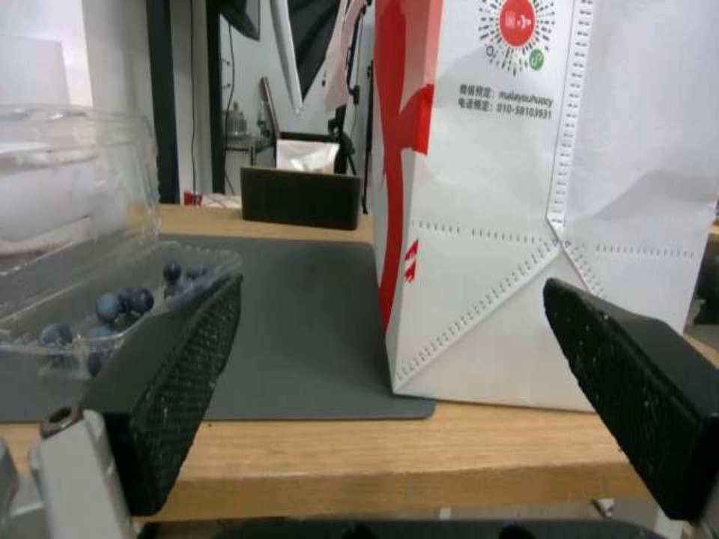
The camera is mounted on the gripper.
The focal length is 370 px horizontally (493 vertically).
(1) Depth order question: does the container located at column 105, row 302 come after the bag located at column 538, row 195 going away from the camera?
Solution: Yes.
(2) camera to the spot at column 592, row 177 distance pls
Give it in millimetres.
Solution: About 217 millimetres.
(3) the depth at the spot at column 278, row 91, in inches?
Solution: About 102.4 inches.
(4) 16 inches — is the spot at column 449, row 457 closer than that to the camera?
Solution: Yes.
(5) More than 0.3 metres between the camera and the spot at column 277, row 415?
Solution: No.
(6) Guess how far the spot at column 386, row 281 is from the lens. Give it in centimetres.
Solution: About 29.9 centimetres.
